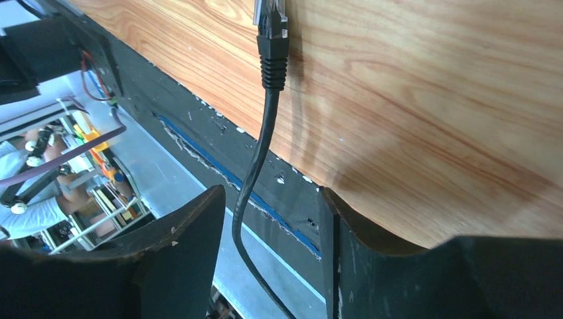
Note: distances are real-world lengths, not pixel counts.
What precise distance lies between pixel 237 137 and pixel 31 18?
0.58 m

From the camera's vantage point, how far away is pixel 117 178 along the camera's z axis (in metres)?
0.70

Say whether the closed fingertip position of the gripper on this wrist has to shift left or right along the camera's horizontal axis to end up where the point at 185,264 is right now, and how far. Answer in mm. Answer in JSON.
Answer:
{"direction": "left", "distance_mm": 21}

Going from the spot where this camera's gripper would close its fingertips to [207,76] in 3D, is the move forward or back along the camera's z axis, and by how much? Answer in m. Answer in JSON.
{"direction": "forward", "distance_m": 0.037}

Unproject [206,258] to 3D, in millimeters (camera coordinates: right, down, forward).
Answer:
(-27, 37, 104)

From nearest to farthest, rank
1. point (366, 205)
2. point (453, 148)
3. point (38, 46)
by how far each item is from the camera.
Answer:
point (453, 148)
point (366, 205)
point (38, 46)

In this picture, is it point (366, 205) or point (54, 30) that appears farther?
point (54, 30)

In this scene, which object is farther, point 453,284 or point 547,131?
point 547,131

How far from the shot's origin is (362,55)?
0.330 feet

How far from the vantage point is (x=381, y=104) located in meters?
0.10

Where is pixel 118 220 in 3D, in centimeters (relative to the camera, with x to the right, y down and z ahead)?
(-204.5, 79.6, 361.3)

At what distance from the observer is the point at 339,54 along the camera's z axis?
0.351ft

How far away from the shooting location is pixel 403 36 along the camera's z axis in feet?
0.29

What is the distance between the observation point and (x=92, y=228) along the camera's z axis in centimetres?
354.1

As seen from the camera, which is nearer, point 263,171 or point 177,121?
point 263,171

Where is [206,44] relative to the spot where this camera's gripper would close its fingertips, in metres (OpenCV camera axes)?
(-0.036, -0.085, 0.018)

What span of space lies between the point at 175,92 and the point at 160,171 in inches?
8.50

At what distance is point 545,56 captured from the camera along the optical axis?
0.221 ft

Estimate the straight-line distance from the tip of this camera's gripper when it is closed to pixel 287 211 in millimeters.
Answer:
60

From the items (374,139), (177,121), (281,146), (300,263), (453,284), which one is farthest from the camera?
(177,121)

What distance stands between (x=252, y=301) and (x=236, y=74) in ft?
1.25

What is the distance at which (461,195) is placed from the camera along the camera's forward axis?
0.10m

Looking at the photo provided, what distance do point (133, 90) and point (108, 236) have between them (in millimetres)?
3978

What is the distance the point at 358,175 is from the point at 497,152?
0.06 m

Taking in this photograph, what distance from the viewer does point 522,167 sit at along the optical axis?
0.08 m

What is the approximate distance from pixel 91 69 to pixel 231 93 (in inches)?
11.57

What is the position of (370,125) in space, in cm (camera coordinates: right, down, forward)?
(3.7, -1.3, 11.4)
